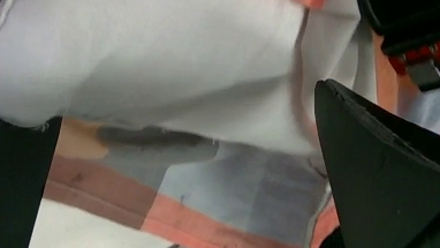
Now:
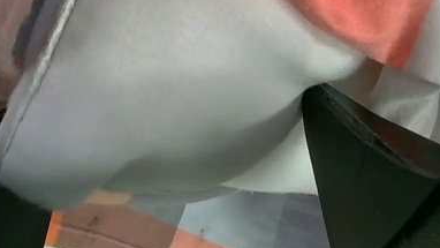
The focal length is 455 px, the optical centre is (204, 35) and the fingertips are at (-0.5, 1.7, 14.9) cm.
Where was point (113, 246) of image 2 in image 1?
[95, 202]
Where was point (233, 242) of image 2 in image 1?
[212, 210]
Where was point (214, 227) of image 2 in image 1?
[194, 195]
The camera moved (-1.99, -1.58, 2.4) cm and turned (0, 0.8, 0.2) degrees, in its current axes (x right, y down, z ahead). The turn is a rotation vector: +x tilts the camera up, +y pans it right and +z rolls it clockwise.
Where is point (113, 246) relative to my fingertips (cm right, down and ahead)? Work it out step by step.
Same point in image 1: (95, 202)
Lens distortion: small
Corrected for the turn = (95, 202) rotated by (0, -0.8, -0.2) degrees = (89, 203)
Parallax in y = 203 - 246 = -43 px
Pixels from centre = 203 - 35 = 168 px
Depth = (focal length * move down - pixels from centre * move ahead) / parallax = (455 * (-1.58) - 168 * 2.4) / (-43) = (-718.9 - 403.2) / (-43) = -1122.1 / (-43) = 26.1 cm
Right of the camera ~ -5.3 cm
Down from the camera ~ 12.2 cm
From the fingertips = (right, down, depth) - fingertips = (-5.3, 12.2, 26.1) - (-0.5, 1.7, 14.9) = (-4.8, 10.5, 11.2) cm
Between the fingers? no
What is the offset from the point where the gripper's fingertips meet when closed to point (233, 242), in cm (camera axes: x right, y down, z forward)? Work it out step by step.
Same point in image 1: (212, 210)
Lens distortion: small
Corrected for the turn = (212, 210) rotated by (0, -0.8, -0.2) degrees = (206, 210)
Parallax in y = 210 - 242 = -32 px
Pixels from centre = 210 - 35 = 175 px
Depth = (focal length * move down - pixels from centre * move ahead) / parallax = (455 * (-1.58) - 175 * 2.4) / (-32) = (-718.9 - 420) / (-32) = -1138.9 / (-32) = 35.6 cm
Right of the camera ~ 2.2 cm
Down from the camera ~ 16.4 cm
From the fingertips = (right, down, depth) - fingertips = (2.2, 16.4, 35.6) - (-0.5, 1.7, 14.9) = (2.7, 14.7, 20.7) cm
Between the fingers? no
